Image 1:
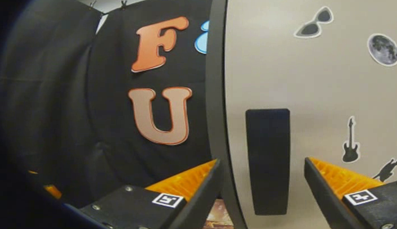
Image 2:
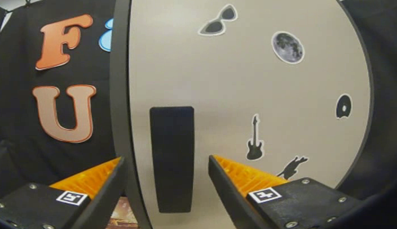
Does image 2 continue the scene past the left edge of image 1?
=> No.
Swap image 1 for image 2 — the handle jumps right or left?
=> Left.
